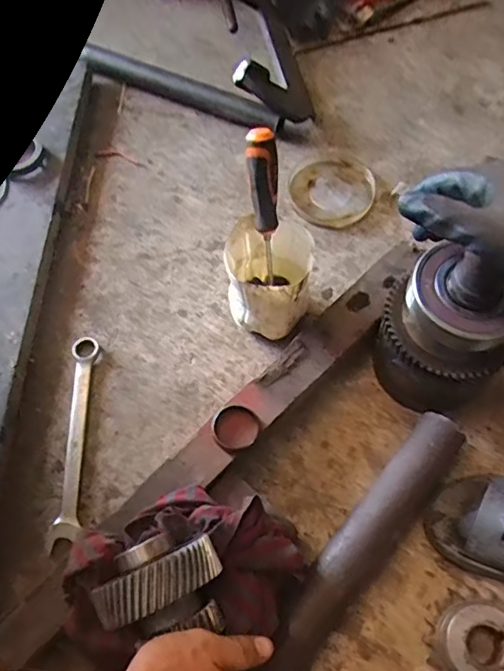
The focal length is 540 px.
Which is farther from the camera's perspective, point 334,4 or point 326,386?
point 334,4

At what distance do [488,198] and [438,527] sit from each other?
0.324 meters

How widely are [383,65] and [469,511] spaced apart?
0.735 meters

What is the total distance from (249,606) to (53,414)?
31.7cm

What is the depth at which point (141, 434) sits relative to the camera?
612 mm

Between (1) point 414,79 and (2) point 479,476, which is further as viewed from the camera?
(1) point 414,79

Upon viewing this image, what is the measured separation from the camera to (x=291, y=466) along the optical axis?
23.43 inches

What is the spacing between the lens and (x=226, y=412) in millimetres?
557

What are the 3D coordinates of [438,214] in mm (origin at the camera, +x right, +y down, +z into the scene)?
(139, -89, 417)

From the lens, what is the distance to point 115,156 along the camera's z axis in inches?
31.87

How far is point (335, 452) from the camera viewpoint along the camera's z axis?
0.605 meters

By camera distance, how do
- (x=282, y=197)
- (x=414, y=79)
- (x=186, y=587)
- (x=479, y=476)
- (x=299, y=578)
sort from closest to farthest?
(x=186, y=587) → (x=299, y=578) → (x=479, y=476) → (x=282, y=197) → (x=414, y=79)

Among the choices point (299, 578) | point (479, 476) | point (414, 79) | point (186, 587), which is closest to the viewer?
point (186, 587)

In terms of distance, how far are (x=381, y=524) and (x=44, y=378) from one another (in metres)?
0.418

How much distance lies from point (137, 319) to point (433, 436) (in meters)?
0.377

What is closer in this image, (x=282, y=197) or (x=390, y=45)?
(x=282, y=197)

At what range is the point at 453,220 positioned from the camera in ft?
1.353

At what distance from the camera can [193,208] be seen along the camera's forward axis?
764 mm

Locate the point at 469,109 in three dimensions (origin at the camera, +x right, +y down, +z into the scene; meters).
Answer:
(0.329, -0.338, 0.863)

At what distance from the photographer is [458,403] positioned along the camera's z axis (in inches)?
24.40

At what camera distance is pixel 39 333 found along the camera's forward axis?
26.34 inches

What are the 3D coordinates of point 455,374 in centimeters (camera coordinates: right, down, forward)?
(19.5, 3.9, 52.1)

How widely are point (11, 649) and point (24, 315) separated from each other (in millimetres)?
365
